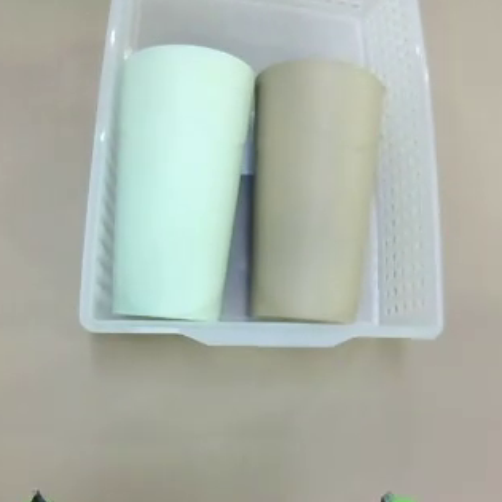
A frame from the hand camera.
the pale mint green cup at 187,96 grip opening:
7.1cm
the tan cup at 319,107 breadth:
7.2cm
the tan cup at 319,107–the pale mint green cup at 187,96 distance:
7.8cm
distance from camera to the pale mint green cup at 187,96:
30.4cm
